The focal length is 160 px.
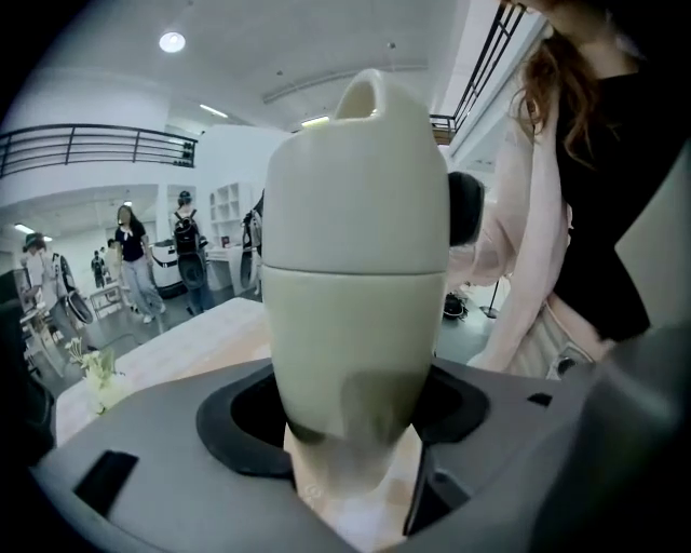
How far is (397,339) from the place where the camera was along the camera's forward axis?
89 millimetres

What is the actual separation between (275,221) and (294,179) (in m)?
0.032

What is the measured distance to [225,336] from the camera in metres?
0.359

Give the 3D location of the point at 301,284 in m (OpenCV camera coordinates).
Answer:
(-0.028, 0.005, 0.101)

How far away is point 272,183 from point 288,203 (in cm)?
2.3

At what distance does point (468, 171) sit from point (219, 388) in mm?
3950

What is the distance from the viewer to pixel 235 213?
2.391 meters

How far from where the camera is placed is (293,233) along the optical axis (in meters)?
0.100

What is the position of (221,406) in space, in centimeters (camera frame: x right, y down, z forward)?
(-9.6, 10.1, 8.7)

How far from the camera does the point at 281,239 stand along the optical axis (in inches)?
4.04

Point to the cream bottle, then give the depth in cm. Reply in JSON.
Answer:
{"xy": [357, 250], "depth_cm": 8.5}

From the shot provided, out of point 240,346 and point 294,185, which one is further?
point 240,346

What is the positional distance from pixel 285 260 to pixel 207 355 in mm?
381

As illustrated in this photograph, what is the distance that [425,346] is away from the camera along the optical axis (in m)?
0.094

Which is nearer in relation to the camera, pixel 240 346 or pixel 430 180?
pixel 430 180

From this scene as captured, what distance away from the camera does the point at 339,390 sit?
9.0 centimetres

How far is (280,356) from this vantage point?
95 millimetres
